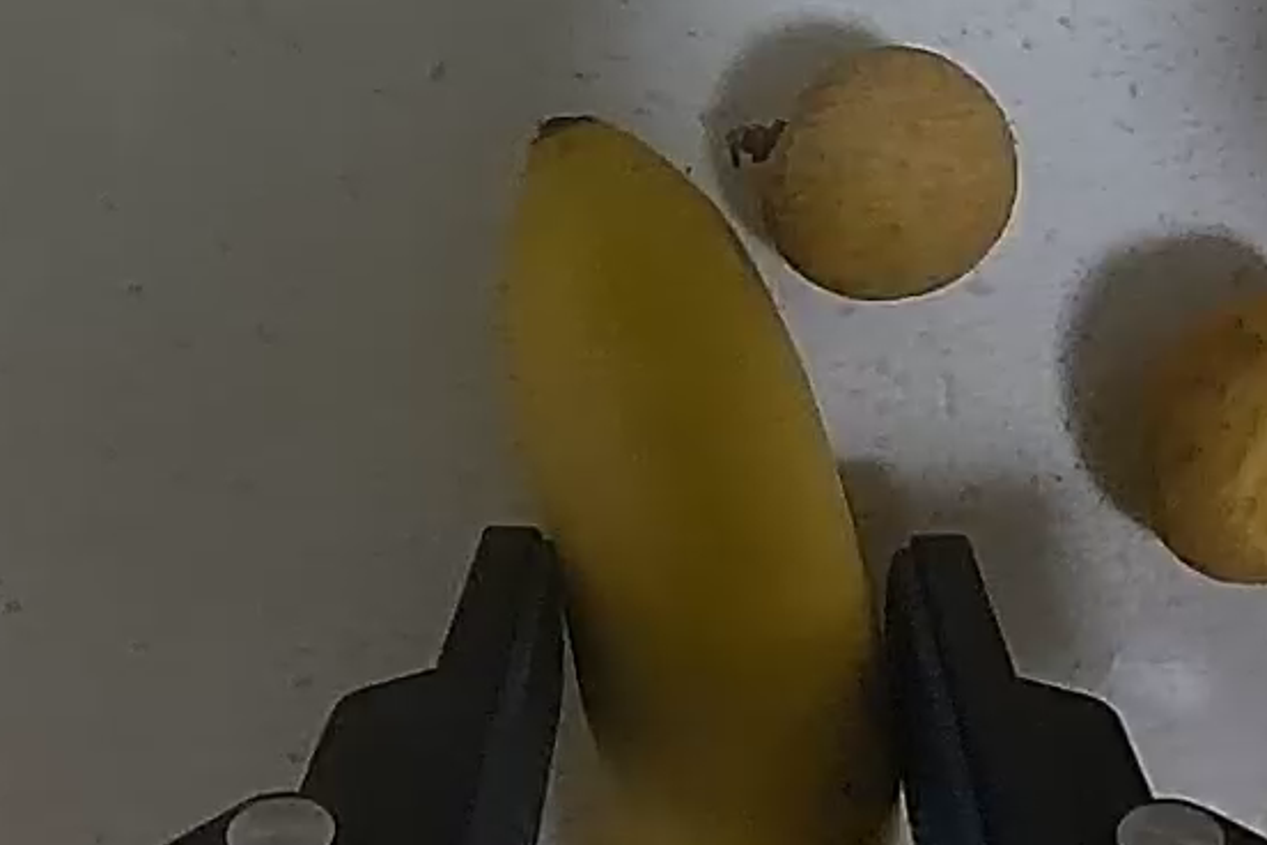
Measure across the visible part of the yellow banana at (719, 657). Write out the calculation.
Physical span ≈ 2.3 cm
Edges: (579, 665), (870, 649)
Span in the image = √((870 - 579)² + (665 - 649)²) = 291 px
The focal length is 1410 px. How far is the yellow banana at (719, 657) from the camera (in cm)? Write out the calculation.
Distance from the camera = focal length × physical span / span in the image = 1410 × 2.3 / 291 = 11.1 cm
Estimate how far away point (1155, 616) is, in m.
0.130
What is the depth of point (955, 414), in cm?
13.5
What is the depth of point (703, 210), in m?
0.122
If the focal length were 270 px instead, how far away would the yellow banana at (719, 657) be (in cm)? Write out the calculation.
Distance from the camera = focal length × physical span / span in the image = 270 × 2.3 / 291 = 2.1 cm
